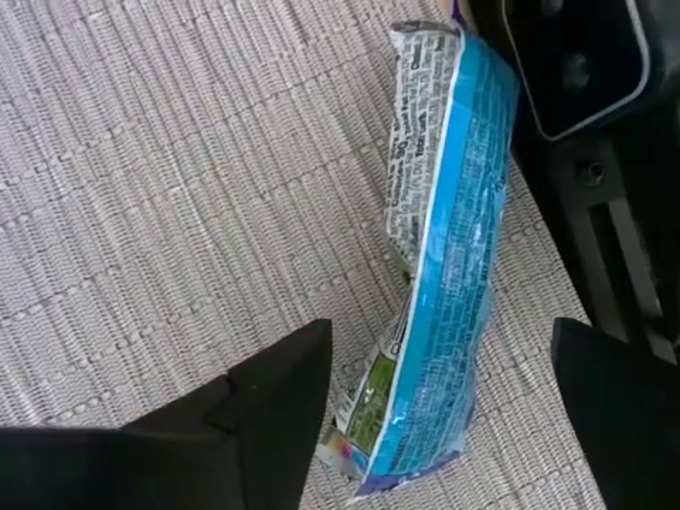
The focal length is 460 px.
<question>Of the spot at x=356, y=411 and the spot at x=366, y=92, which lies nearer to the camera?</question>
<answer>the spot at x=356, y=411</answer>
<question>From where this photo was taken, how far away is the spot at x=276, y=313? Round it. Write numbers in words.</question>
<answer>sixteen centimetres</answer>
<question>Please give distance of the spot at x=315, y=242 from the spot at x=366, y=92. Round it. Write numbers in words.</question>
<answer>six centimetres</answer>
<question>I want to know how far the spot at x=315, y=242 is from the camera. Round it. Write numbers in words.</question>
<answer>sixteen centimetres</answer>
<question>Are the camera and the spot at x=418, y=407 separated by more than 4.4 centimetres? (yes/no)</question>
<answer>yes</answer>
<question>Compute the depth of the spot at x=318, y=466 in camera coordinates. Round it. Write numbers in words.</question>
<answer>fifteen centimetres</answer>
